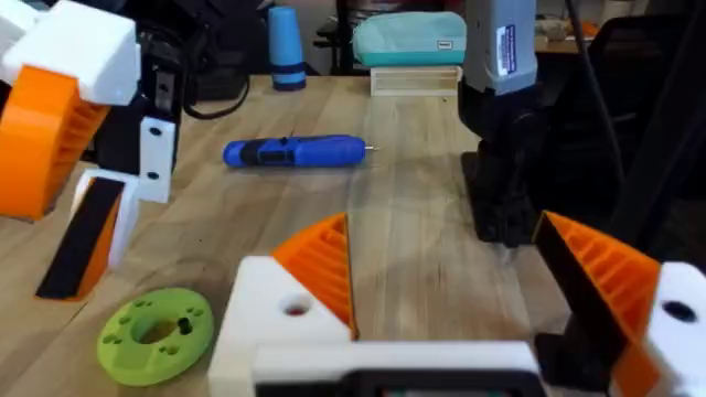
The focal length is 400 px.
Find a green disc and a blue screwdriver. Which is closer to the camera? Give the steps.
Green disc: pixel (158, 332), depth ≈ 34.9 cm
Blue screwdriver: pixel (324, 150), depth ≈ 56.4 cm
Compare the depths: 34.9 < 56.4
Answer: green disc
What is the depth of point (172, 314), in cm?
35.5
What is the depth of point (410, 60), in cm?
79.1
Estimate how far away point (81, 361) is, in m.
0.331
